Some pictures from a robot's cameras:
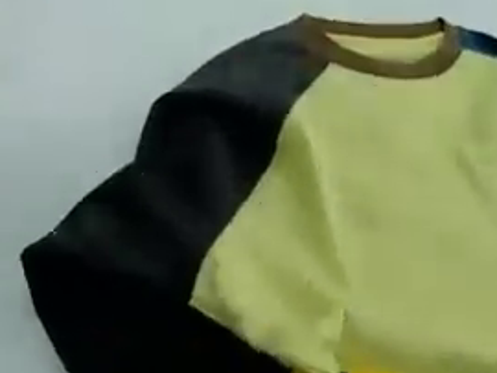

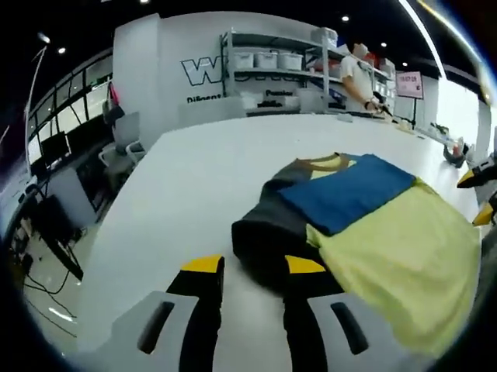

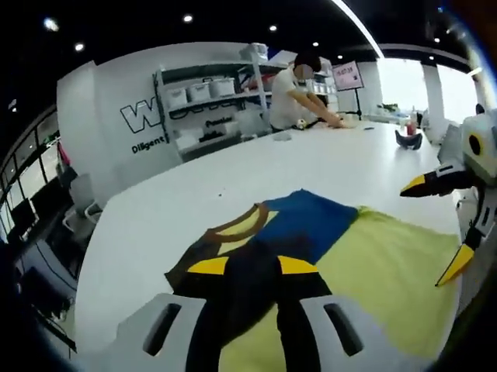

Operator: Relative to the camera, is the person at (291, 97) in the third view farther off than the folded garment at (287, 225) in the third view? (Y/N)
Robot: Y
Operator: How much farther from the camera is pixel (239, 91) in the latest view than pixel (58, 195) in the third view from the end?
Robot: 2630 millimeters
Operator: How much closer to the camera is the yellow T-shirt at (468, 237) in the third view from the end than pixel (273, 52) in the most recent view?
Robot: 2969 millimeters
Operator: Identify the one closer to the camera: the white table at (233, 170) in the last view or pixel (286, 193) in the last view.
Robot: pixel (286, 193) in the last view
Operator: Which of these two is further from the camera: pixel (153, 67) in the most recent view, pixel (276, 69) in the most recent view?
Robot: pixel (276, 69) in the most recent view
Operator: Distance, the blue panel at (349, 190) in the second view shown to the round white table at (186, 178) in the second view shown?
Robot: around 287 millimeters
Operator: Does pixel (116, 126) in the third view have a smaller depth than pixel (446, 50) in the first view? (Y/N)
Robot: N
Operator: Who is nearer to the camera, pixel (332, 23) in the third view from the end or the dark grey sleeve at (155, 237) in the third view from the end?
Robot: the dark grey sleeve at (155, 237) in the third view from the end
